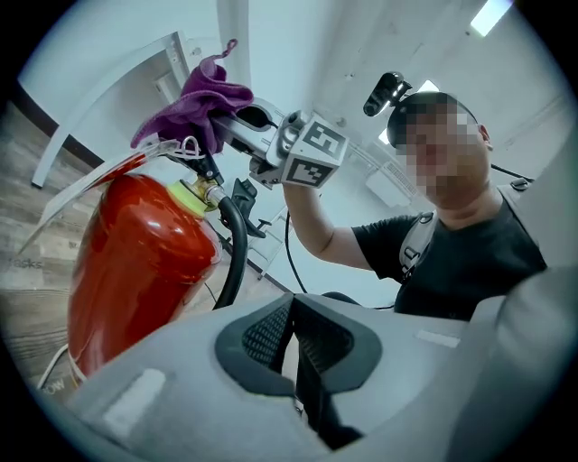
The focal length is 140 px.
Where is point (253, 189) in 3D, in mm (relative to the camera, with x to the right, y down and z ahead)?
(-593, -612, 2108)

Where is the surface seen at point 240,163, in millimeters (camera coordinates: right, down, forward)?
(-754, -979, 1903)

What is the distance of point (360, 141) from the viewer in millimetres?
2263

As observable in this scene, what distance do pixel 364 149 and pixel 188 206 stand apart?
3241 millimetres

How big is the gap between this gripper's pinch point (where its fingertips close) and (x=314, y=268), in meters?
2.335

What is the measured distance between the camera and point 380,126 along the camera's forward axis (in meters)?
1.779

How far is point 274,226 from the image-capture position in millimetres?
2299

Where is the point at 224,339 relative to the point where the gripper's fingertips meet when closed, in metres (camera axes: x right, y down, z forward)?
(-0.038, -0.002, -0.061)

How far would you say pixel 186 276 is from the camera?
0.285 ft

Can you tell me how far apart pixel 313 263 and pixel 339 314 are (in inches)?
92.71

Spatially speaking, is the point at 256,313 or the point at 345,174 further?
the point at 345,174

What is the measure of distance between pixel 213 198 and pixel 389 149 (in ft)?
9.967

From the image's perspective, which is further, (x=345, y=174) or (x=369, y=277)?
(x=345, y=174)

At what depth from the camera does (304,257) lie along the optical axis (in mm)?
2324

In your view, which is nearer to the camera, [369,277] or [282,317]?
[282,317]

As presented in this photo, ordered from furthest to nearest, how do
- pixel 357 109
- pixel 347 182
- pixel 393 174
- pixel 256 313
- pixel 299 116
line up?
pixel 347 182 → pixel 393 174 → pixel 357 109 → pixel 299 116 → pixel 256 313

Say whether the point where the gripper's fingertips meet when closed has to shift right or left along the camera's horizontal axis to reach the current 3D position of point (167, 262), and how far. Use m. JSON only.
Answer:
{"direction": "left", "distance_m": 0.092}

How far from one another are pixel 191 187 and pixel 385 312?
0.571 feet

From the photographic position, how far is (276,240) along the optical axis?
7.283ft

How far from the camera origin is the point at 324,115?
2211 millimetres

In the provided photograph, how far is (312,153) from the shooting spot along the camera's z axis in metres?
0.147

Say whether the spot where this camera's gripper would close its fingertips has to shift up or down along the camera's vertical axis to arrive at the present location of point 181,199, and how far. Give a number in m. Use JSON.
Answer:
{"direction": "up", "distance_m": 0.077}

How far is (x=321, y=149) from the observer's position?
0.150m

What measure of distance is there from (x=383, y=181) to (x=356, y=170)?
726mm

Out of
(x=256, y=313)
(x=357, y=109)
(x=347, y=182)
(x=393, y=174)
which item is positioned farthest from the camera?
(x=347, y=182)

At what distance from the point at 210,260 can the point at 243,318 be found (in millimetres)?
65

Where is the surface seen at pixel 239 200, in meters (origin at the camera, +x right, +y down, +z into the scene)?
(-0.590, -0.319, 1.527)
